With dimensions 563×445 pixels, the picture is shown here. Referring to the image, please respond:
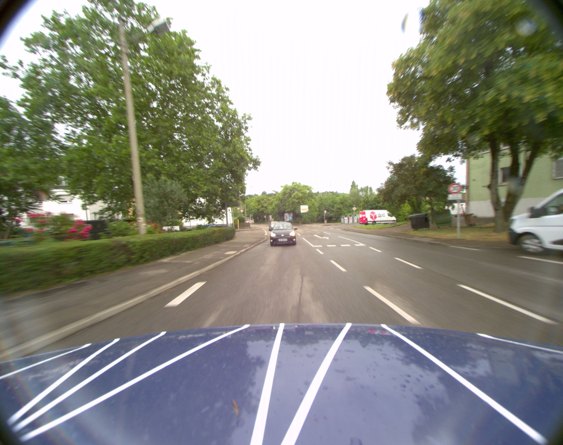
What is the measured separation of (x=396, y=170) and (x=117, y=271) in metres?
18.1

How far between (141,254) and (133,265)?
413 mm

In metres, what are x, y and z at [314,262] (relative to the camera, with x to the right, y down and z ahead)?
(1.24, 1.45, 7.69)

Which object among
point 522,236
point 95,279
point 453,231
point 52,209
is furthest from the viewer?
point 52,209

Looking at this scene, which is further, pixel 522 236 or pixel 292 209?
pixel 292 209

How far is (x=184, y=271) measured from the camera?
676 cm

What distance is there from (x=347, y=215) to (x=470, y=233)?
31725 millimetres

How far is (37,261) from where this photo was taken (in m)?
4.52

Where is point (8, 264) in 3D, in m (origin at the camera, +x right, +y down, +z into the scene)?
(-5.72, 0.82, 4.12)

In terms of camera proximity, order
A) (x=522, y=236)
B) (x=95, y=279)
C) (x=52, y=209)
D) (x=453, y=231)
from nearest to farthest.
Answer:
(x=95, y=279), (x=522, y=236), (x=453, y=231), (x=52, y=209)

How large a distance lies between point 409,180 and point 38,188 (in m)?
32.1

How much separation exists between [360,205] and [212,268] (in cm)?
4866

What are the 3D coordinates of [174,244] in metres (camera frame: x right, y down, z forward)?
(-4.90, 0.91, 8.92)

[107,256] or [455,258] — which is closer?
[107,256]

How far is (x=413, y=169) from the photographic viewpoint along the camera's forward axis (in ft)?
52.0

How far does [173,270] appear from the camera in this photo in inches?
274

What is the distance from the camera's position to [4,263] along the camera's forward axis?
13.4 ft

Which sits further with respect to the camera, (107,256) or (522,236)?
(522,236)

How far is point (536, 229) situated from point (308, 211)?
43.6 metres

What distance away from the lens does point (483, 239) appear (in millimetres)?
10270

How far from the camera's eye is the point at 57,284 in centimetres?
515

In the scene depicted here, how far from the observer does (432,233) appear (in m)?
14.6

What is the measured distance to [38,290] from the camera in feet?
15.8
